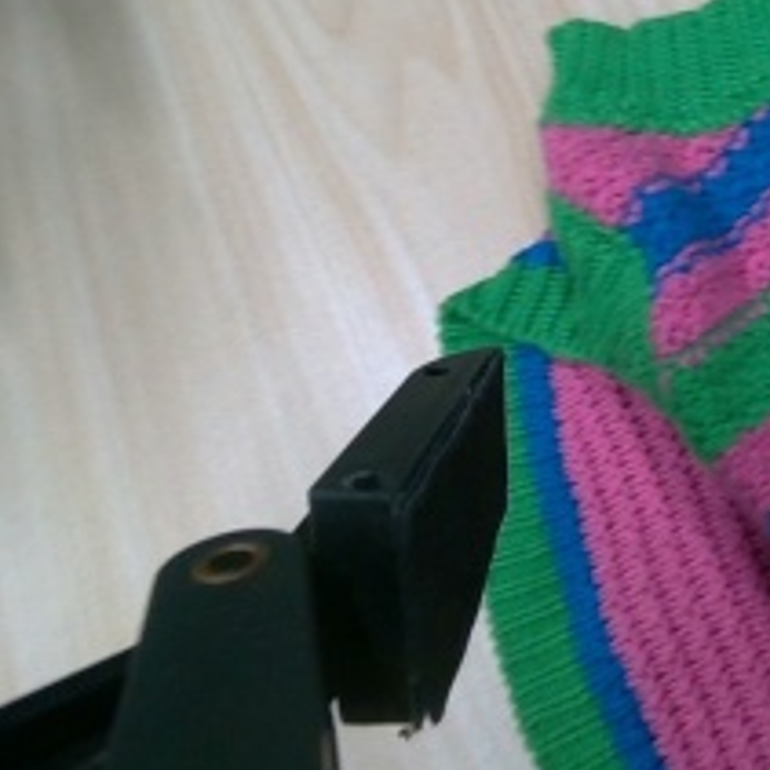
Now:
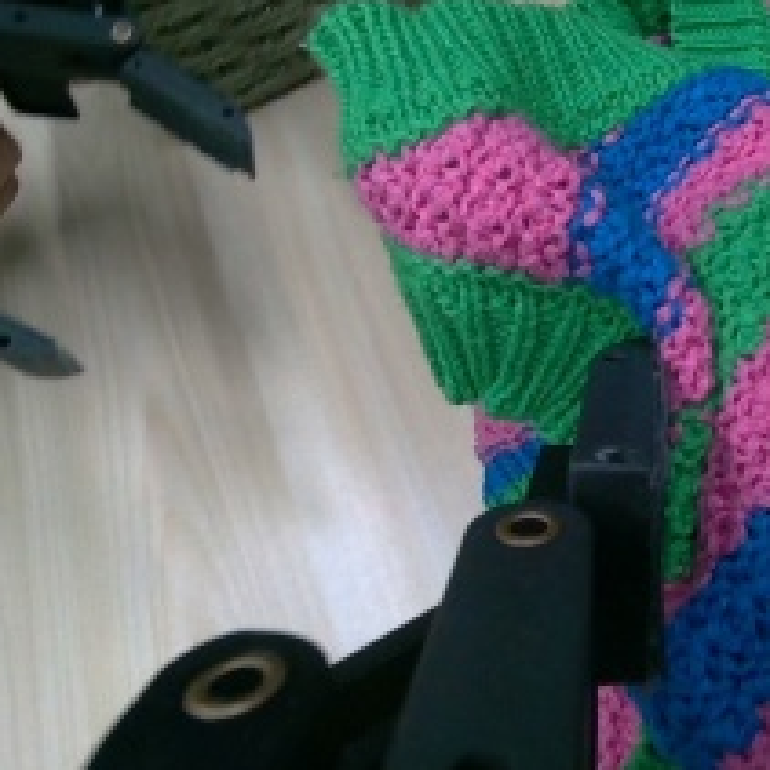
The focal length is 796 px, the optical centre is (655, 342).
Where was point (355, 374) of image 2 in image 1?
[74, 353]
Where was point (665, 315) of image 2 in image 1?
moved
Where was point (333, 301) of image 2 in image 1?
[56, 245]
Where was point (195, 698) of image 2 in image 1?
on the gripper
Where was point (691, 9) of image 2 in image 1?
moved
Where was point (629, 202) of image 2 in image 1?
moved
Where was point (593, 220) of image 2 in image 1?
moved
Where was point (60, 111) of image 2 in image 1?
out of view
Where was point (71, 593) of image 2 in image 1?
out of view
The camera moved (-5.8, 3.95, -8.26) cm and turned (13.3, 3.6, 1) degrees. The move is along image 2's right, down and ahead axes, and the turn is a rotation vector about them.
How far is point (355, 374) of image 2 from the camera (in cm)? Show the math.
Same point in image 1: (74, 353)
Lens distortion: small
Without the rotation = (74, 353) rotated by (-13.3, -3.6, -1) degrees = (-26, 559)
Disparity in x = -26 - 355 = -381 px
Pixels from centre = -26 - 655 = -681 px
Depth = (focal length · move right - pixels from centre · move ahead) / disparity = (796 · (-5.8) - (-681) · (-8.26)) / (-381) = (-4616.8 - 5625.06) / (-381) = -10241.86 / (-381) = 26.9 cm
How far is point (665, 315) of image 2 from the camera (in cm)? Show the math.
Same point in image 1: it moved, so can't triangulate
Estimated depth ≈ 9.3 cm
